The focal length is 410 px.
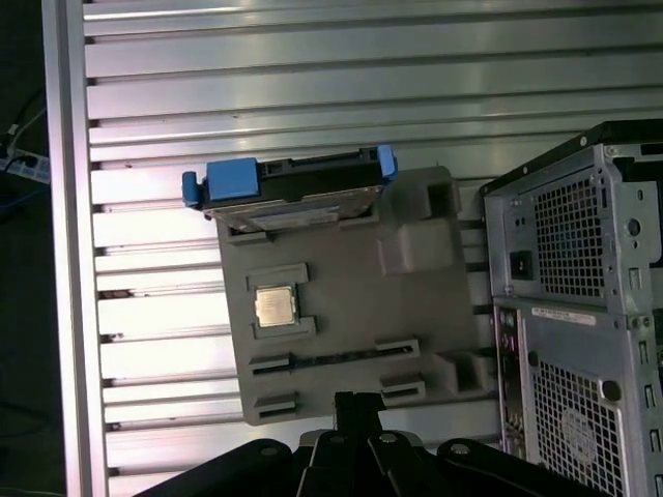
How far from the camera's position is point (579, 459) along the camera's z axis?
10.13 inches

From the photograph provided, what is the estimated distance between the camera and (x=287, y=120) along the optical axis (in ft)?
1.259

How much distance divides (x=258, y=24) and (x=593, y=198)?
0.325 metres

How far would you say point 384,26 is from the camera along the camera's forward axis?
0.389 metres

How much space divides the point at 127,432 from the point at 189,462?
0.062 m

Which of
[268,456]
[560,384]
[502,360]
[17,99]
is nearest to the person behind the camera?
[268,456]

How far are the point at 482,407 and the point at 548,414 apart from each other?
0.303 feet

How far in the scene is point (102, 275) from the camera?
1.224 ft

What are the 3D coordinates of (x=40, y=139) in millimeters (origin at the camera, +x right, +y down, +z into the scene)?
(-860, -344, 1208)

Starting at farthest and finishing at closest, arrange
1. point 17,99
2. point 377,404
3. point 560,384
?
1. point 17,99
2. point 560,384
3. point 377,404

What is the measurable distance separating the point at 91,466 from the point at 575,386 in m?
0.400

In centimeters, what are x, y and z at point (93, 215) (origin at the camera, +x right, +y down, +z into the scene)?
(-21.7, -3.6, 37.4)

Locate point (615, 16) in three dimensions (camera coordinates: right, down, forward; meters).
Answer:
(0.278, -0.232, 0.395)

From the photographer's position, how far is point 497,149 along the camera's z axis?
387 mm

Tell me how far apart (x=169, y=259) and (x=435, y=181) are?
9.67 inches

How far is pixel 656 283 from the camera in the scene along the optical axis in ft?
0.732

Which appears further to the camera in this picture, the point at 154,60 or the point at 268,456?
the point at 154,60

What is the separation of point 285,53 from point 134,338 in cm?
30.1

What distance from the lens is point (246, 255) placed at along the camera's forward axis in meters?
0.367

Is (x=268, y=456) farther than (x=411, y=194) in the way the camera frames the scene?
No

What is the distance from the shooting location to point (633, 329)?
0.208 meters

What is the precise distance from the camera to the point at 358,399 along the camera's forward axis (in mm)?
157

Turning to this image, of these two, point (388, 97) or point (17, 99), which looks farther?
point (17, 99)
